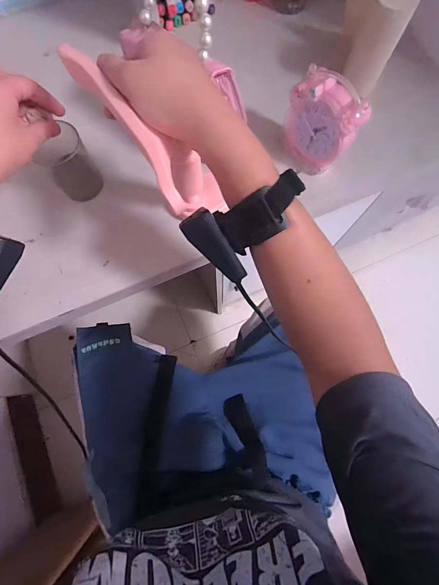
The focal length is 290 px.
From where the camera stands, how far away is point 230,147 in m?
0.214

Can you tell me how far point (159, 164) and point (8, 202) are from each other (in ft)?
1.067

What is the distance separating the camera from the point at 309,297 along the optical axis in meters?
0.234

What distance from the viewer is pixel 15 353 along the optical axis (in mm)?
895

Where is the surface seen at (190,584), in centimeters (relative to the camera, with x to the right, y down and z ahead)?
(-2.8, 28.7, 28.7)

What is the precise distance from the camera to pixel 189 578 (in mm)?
293

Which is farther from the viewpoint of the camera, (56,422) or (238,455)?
(56,422)

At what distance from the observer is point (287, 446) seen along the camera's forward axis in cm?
48.1

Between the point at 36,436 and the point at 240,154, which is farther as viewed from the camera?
the point at 36,436

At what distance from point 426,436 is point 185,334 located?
918 mm

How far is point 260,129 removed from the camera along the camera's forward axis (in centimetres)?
45.2

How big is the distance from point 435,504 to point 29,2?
853 millimetres

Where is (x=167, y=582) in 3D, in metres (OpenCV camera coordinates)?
(-0.045, 0.251, 0.253)

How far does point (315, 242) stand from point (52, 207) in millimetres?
381

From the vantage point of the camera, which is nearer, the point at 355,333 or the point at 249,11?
the point at 355,333

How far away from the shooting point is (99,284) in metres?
0.395

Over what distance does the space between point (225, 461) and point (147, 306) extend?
64.6 centimetres

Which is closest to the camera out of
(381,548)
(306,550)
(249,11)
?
(381,548)

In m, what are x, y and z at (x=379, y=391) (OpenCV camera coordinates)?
(0.122, 0.075, 0.223)

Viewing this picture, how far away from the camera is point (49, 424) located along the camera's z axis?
100.7cm

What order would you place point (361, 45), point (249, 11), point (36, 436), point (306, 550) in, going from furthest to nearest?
point (36, 436) → point (249, 11) → point (361, 45) → point (306, 550)

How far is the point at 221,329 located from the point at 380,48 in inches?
34.69

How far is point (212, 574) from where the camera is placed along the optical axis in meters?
0.292
